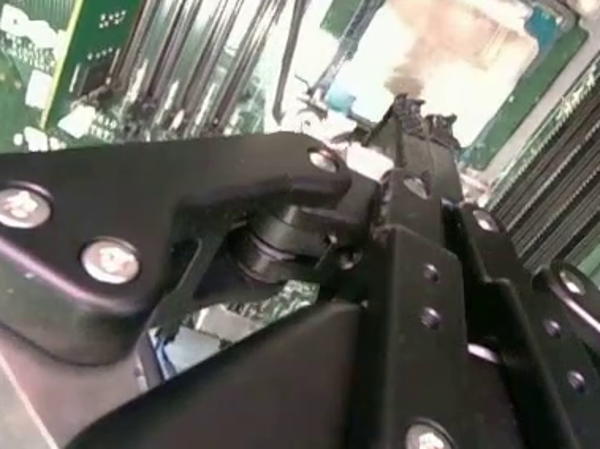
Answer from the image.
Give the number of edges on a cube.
12 edges
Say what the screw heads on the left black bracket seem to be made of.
They seem to be made of metal.
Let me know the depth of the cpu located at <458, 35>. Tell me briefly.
0.158 metres or so.
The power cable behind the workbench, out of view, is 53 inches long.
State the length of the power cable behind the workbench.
53 inches
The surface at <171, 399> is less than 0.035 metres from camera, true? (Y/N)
N
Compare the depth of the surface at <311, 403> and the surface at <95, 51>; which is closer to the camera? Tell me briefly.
The surface at <311, 403> sits closer.
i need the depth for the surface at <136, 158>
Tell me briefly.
About 0.090 metres.
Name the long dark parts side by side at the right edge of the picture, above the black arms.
memory slots
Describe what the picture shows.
A black robotic gripper reaches over a green computer circuit board with slots and a shiny metal-topped chip.
